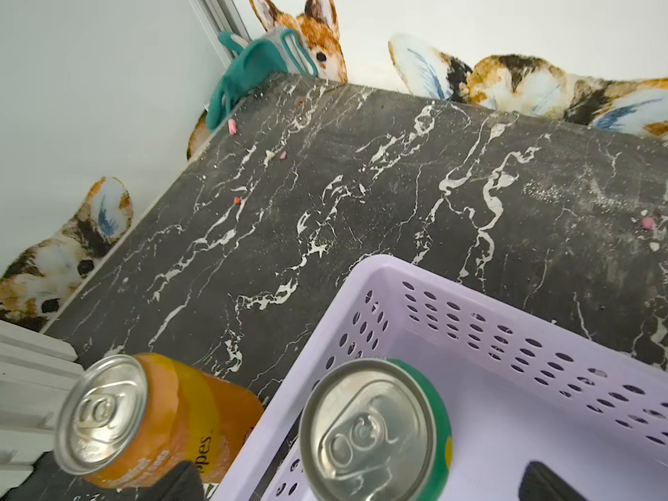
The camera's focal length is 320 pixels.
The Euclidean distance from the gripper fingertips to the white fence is thirty-two centimetres.
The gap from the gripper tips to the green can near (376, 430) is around three centimetres.
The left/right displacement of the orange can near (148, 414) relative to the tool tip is ten centimetres left.
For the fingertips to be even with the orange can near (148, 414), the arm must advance five centimetres.
